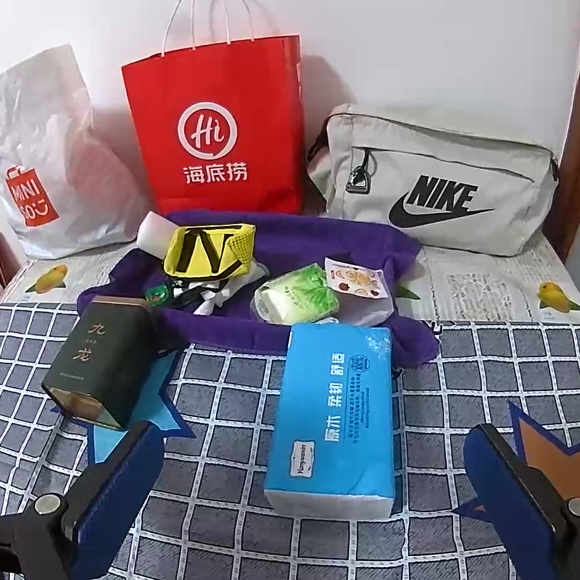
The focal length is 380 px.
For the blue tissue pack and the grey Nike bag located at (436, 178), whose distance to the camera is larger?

the grey Nike bag

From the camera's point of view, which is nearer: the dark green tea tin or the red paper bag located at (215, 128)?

the dark green tea tin

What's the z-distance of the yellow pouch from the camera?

418 millimeters

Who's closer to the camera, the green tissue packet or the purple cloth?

the green tissue packet

